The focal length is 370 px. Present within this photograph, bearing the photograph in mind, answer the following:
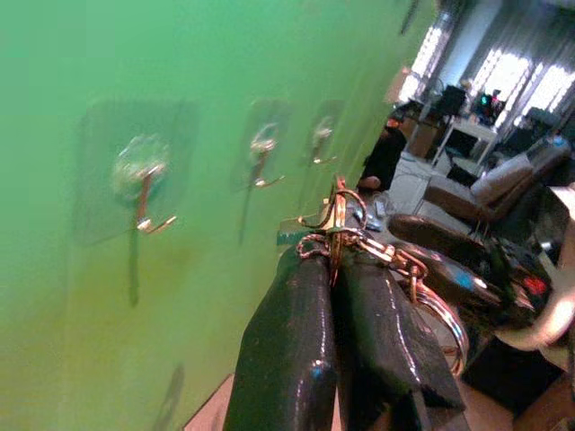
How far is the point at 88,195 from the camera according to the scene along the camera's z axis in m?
0.115

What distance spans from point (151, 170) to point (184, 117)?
23 millimetres

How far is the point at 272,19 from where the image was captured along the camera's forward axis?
5.79 inches

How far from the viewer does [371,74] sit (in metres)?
0.303

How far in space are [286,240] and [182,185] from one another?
0.065 m

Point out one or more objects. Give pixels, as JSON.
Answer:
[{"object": "key ring", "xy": [334, 221]}]

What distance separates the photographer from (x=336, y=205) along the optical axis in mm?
98

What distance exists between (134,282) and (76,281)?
0.100 feet

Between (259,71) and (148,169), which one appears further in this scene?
(259,71)

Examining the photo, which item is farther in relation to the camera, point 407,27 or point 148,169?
point 407,27

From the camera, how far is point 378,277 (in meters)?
0.077

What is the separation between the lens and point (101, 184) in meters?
0.117

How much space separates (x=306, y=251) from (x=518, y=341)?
0.196 metres

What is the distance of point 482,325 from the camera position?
22.0 centimetres

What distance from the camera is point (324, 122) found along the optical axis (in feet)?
0.864

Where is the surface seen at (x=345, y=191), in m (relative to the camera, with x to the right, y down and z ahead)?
(0.015, -0.006, 0.103)

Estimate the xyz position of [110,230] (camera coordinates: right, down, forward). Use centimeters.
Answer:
(-6.5, 0.6, 13.2)

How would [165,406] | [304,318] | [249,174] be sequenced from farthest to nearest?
1. [165,406]
2. [249,174]
3. [304,318]
